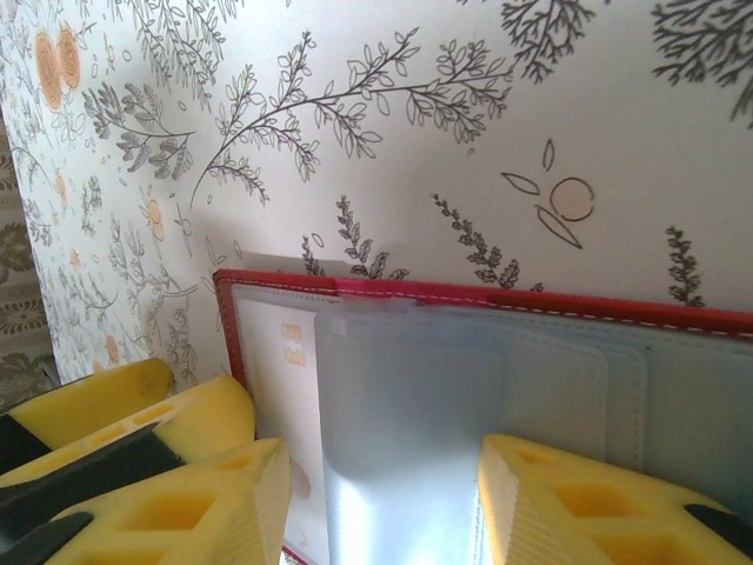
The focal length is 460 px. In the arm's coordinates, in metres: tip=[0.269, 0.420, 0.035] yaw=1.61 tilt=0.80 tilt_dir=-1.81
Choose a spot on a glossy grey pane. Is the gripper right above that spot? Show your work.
Glossy grey pane: at (394, 411)
Spot straight below the gripper: (432, 427)
Offset right in the picture ≈ -0.010 m
Offset up in the picture ≈ 0.001 m
Picture right, in the arm's axes = (cos(yaw), sin(yaw)) = (cos(1.61), sin(1.61)) = (-0.039, 0.999)
Picture up, in the arm's axes = (-sin(yaw), cos(yaw)) = (-0.999, -0.039)
Move = offset right · picture right + offset up · picture up = -0.010 · (-0.039, 0.999) + 0.001 · (-0.999, -0.039) = (-0.001, -0.010) m
Goal = tip + move = (0.269, 0.420) + (-0.001, -0.010) = (0.268, 0.410) m
Length of the move = √((-0.001)² + (-0.010)²) = 0.010 m
Lined up (within 0.02 m)? 0.010 < 0.02, so yes
